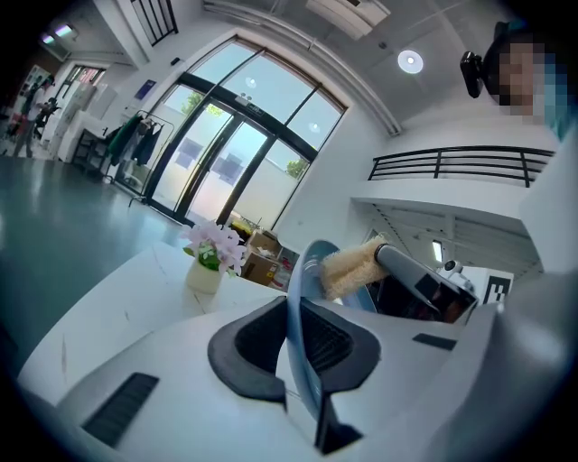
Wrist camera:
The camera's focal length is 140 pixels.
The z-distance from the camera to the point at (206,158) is 205 cm.
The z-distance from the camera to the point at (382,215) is 327 cm.
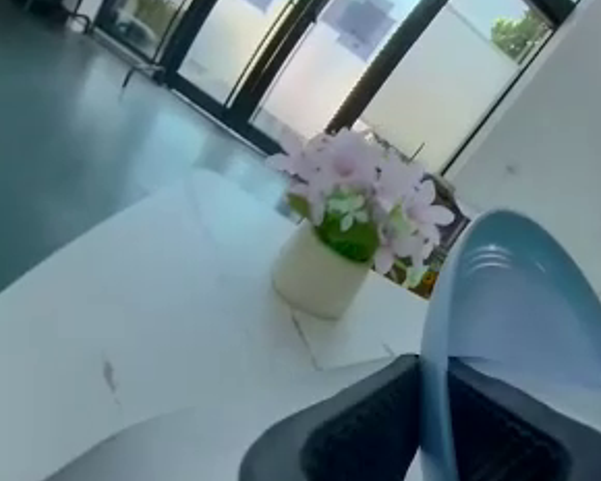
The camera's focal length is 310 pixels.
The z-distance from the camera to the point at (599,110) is 157 cm.
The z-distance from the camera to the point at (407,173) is 27 cm.
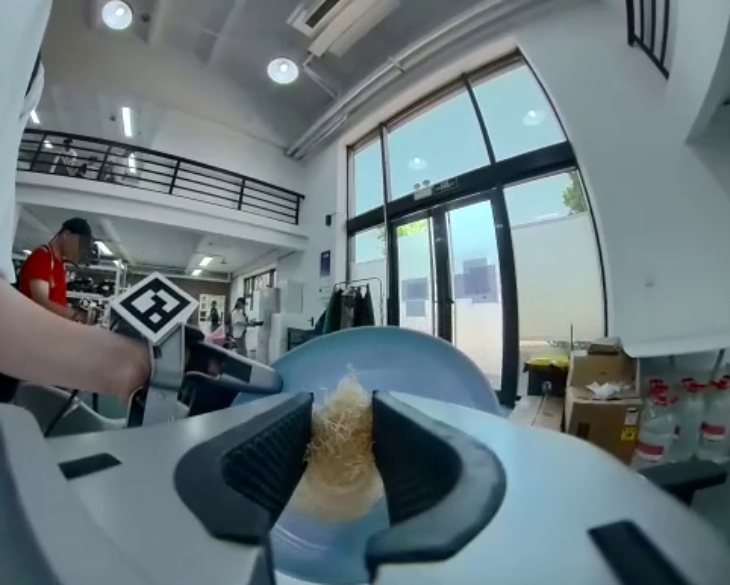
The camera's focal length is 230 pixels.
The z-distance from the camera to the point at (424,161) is 299 cm.
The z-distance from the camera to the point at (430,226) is 291 cm.
